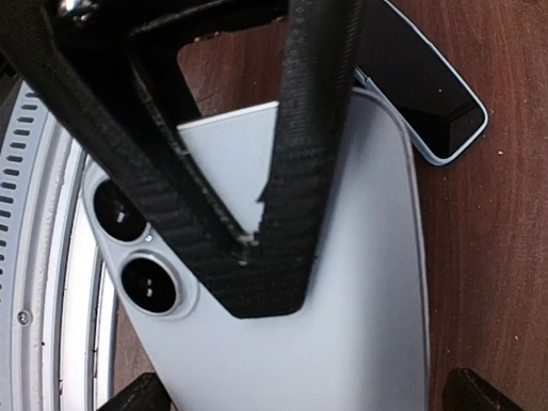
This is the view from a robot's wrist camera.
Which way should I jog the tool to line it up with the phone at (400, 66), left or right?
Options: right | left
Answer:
right
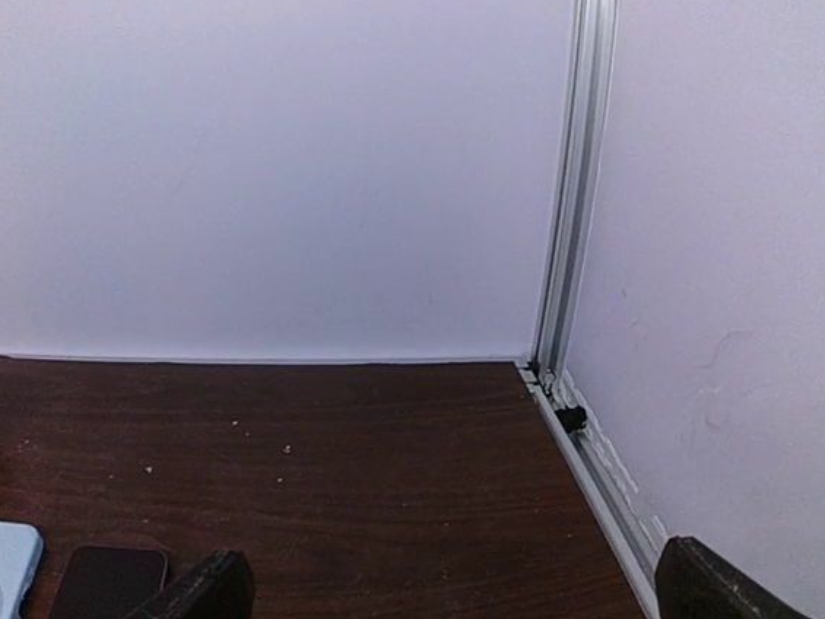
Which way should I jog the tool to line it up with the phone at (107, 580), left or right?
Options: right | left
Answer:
left
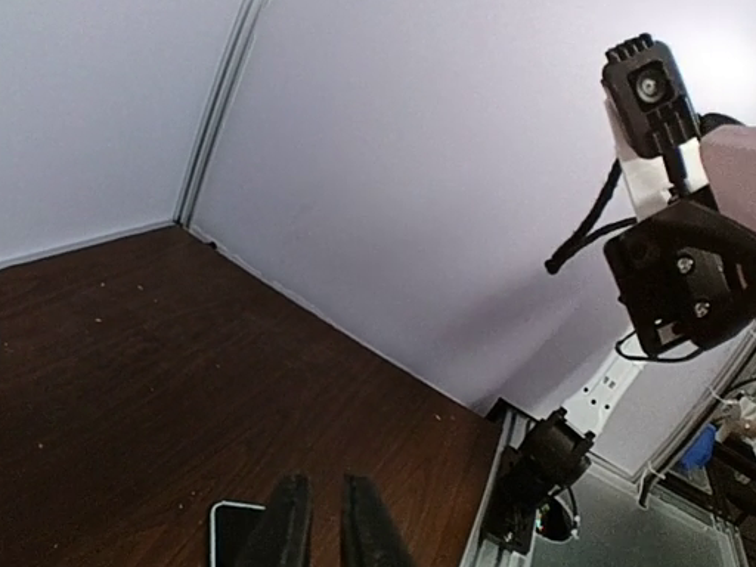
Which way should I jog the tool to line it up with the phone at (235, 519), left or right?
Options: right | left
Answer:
left
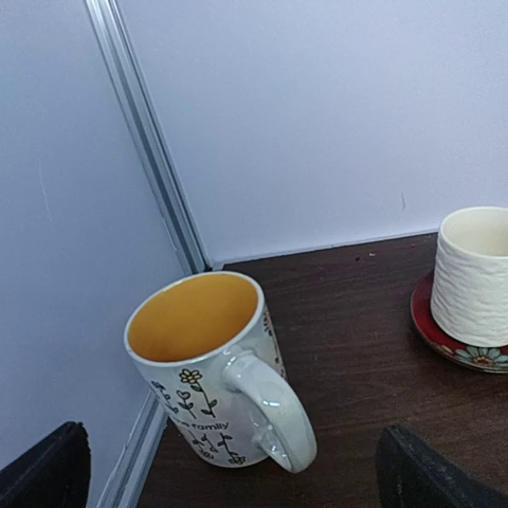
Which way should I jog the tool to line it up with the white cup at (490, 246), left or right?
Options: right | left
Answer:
right
